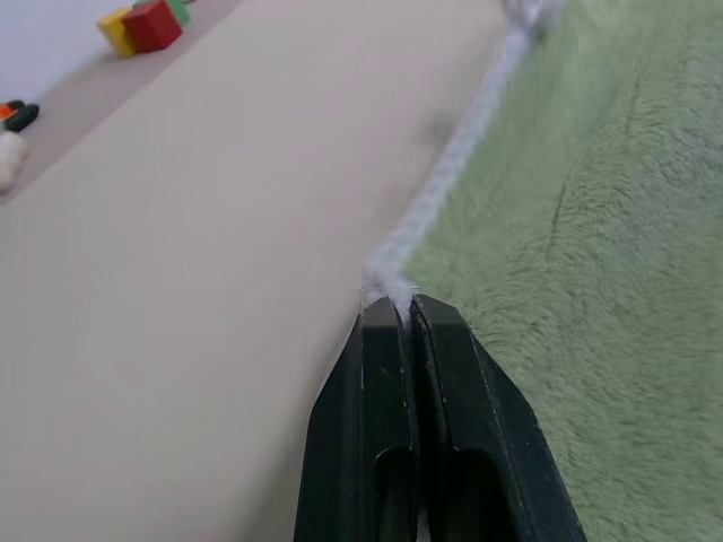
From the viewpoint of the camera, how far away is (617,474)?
7.8 cm

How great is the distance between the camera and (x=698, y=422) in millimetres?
82

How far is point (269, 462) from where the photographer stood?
14.1cm

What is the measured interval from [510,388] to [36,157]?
0.48 metres

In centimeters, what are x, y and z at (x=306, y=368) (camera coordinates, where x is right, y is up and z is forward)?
(-1.9, -3.2, 15.2)

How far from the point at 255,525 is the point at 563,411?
0.10m

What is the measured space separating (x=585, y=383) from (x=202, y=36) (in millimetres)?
526

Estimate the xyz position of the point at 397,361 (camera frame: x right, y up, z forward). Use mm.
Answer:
(5, -14, 70)

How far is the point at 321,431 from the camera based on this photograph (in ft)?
0.20

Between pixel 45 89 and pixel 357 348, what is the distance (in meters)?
0.64

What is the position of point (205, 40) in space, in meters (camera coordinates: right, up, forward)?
(-0.167, 0.248, 0.465)

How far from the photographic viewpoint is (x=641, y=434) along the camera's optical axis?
82 millimetres

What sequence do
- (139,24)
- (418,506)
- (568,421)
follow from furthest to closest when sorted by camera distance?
(139,24)
(568,421)
(418,506)

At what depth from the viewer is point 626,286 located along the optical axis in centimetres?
9.9

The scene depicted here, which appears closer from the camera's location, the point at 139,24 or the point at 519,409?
the point at 519,409

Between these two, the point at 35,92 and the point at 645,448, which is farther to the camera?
the point at 35,92

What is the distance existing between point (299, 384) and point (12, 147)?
414 millimetres

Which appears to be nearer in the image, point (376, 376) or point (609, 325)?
point (376, 376)

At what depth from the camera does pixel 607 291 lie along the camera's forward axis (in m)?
0.10

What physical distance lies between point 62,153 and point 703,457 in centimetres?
46.8

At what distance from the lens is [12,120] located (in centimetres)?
46.0

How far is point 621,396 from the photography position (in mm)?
87

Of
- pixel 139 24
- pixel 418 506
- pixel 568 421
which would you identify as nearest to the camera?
pixel 418 506
